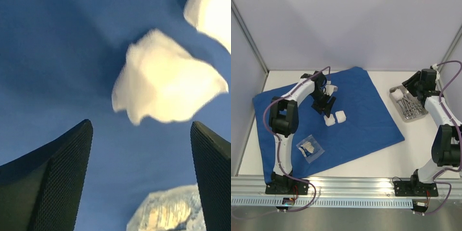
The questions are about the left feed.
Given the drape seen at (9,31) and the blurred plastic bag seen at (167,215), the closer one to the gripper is the drape.
